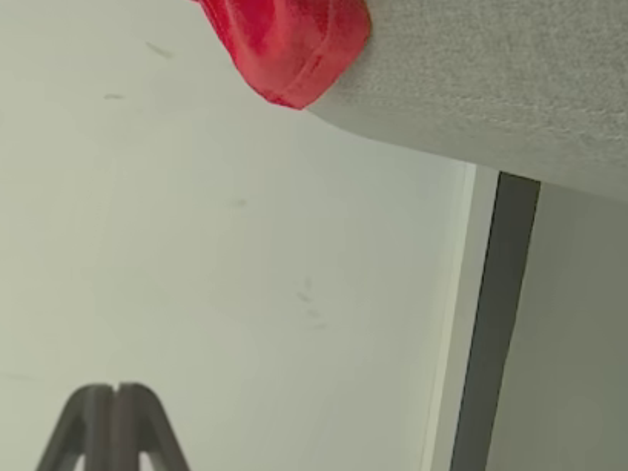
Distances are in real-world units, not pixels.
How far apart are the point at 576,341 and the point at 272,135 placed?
0.316 metres

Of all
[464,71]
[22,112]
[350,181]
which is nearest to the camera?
[464,71]

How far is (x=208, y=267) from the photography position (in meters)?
0.650

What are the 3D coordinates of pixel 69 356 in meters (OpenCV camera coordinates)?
(-0.211, 0.102, 0.627)

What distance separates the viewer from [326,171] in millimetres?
663

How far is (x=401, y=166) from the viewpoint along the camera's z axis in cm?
68.2

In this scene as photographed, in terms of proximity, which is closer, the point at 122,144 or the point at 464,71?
the point at 464,71

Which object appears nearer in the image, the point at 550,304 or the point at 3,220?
the point at 3,220

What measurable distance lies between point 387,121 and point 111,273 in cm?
34.3

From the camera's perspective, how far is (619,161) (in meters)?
0.231

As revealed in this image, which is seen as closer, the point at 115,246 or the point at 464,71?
the point at 464,71

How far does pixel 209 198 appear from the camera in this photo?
636mm

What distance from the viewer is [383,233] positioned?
2.275 feet

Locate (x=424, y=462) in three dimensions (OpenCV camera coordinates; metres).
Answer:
(0.113, 0.229, 0.768)

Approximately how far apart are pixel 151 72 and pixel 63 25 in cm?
7.4

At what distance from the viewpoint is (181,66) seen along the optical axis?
60.5 cm

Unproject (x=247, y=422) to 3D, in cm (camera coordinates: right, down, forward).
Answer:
(-5.9, 17.5, 69.9)

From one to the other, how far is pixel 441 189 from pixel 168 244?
0.240 metres

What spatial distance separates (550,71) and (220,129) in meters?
0.425

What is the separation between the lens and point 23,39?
56.1 centimetres

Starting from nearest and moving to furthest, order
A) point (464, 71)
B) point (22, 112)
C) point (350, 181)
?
point (464, 71), point (22, 112), point (350, 181)

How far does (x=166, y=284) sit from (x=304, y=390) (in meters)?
0.172

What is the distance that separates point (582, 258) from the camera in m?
0.697
